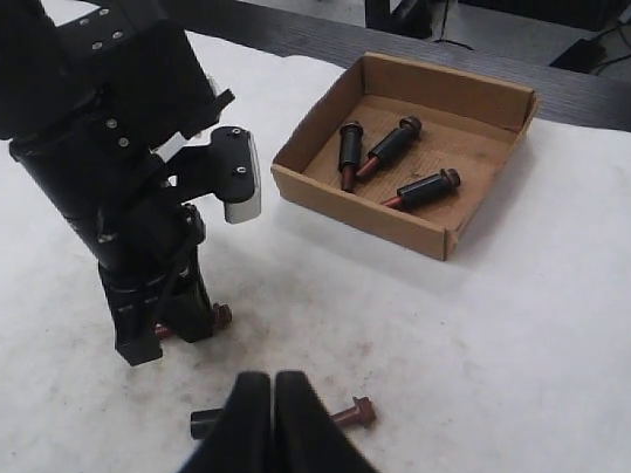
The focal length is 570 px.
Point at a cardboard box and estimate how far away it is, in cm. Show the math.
Location: (474, 116)
Edges: (315, 105), (494, 179)
Size in the image = sqrt((494 - 315)^2 + (179 - 105)^2) = 194 px
Real size: about 16.0 cm
Distance from the camera = focal length * real size / size in the image = 570 * 16.0 / 194 = 47.0 cm
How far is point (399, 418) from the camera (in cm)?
37.0
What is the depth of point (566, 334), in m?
0.379
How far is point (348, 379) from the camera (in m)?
0.391
